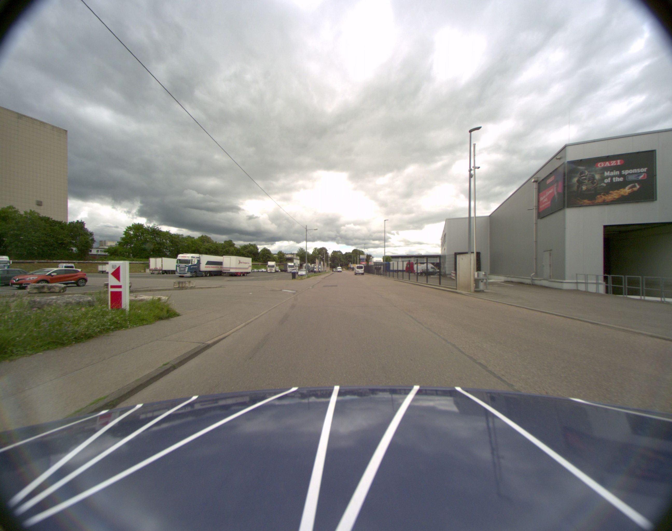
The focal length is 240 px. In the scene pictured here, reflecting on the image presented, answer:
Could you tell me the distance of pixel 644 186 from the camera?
46.1 ft

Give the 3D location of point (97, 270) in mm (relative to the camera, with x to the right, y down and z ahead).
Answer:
(-67914, 725, 66702)

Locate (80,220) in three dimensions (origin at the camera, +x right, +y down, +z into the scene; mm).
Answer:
(-73860, -13556, 67784)

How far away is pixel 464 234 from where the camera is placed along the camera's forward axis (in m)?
37.3

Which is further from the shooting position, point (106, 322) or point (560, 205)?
point (560, 205)

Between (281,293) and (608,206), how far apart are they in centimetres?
2133

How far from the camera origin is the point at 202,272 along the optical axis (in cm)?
4132

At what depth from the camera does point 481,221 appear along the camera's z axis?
3646cm

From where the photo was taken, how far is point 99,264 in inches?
2604

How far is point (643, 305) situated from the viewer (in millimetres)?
9560

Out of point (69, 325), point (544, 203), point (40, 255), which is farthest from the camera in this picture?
point (40, 255)

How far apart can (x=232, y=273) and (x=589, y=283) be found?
4801 centimetres

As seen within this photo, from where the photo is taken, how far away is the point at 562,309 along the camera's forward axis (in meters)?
8.41

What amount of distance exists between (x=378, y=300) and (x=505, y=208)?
26.6 metres

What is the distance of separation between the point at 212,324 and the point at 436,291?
1311 cm

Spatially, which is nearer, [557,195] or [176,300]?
[176,300]

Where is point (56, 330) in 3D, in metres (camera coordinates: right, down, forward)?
(-4.88, 1.08, 4.10)

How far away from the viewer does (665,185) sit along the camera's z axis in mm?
13710

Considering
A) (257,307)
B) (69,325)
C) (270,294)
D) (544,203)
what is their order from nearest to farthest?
(69,325)
(257,307)
(270,294)
(544,203)

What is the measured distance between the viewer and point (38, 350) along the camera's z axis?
390cm

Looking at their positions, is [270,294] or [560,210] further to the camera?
[560,210]

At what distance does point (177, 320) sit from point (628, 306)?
647 inches

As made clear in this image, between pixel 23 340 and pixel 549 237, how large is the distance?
25508 millimetres
